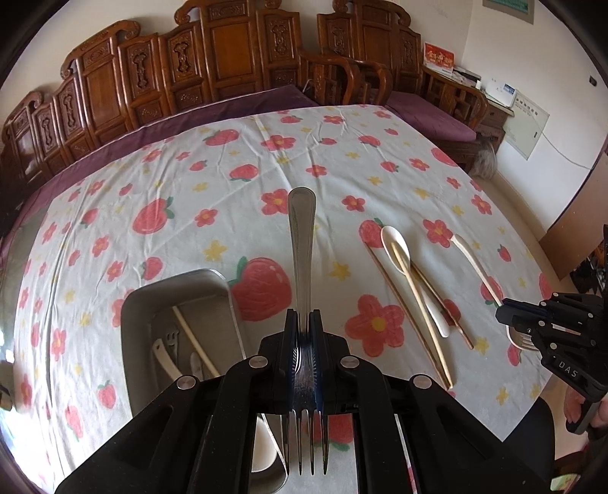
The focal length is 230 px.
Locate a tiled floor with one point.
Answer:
[520,212]

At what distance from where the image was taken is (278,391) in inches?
2.73

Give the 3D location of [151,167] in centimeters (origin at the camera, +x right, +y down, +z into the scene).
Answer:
(-32.6, -19.5, 39.5)

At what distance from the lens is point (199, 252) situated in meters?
0.281

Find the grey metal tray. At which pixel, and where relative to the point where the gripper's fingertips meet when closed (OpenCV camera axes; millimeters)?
[144,304], offset (-171, 14, 75)

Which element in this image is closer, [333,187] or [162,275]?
[162,275]

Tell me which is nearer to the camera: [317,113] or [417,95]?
[317,113]

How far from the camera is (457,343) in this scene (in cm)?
21.9

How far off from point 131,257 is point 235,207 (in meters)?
0.175

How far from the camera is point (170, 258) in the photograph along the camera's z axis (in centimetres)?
27.5

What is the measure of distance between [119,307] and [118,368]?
3.17 inches

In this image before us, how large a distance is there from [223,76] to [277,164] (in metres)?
0.908

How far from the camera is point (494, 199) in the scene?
116.8cm

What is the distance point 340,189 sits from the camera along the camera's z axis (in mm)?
350

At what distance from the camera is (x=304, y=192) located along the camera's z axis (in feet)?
0.533

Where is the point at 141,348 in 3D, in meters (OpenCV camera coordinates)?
(-0.171, 0.095, 0.191)

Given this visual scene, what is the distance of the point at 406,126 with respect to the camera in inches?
20.33

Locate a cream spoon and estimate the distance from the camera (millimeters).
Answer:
(402, 262), 268 millimeters

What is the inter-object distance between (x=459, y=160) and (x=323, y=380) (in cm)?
129.0

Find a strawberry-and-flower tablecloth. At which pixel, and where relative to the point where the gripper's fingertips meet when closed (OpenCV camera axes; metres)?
(189, 182), offset (-0.199, -0.167, 0.229)

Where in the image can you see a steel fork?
[300,243]

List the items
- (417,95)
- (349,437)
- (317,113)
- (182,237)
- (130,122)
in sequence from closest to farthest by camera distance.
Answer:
1. (349,437)
2. (182,237)
3. (317,113)
4. (130,122)
5. (417,95)
